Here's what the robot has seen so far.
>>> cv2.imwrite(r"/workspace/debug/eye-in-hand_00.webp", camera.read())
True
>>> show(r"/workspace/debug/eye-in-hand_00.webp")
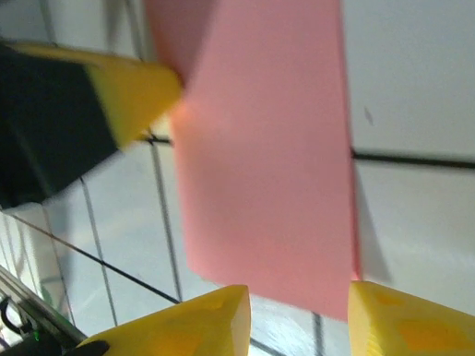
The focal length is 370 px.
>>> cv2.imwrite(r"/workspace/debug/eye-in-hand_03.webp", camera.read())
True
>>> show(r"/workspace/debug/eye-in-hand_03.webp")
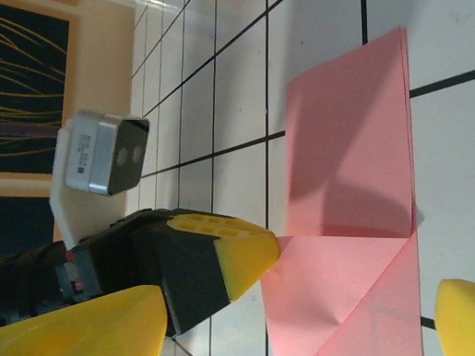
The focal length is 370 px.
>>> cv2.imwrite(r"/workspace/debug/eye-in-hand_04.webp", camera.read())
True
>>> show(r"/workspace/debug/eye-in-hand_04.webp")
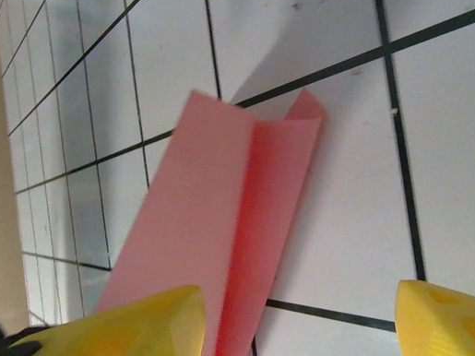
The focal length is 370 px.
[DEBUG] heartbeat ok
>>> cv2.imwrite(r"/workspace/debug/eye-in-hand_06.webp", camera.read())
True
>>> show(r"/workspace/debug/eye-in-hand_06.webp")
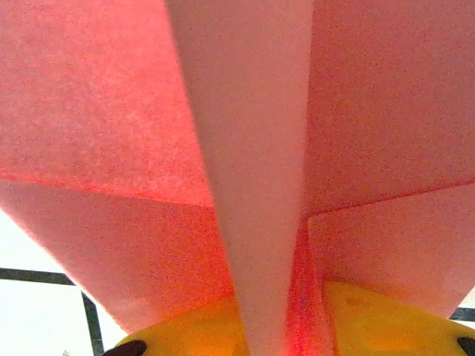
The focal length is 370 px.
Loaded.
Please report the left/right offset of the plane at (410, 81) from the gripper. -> right 2.3 cm
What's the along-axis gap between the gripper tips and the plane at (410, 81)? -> 0.8 cm
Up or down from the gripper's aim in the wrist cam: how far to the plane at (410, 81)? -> up 5.5 cm
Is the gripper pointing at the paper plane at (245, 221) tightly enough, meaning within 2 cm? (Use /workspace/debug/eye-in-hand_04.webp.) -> nope
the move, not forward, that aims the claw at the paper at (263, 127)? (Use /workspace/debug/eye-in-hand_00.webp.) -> left 1.2 cm, up 2.3 cm
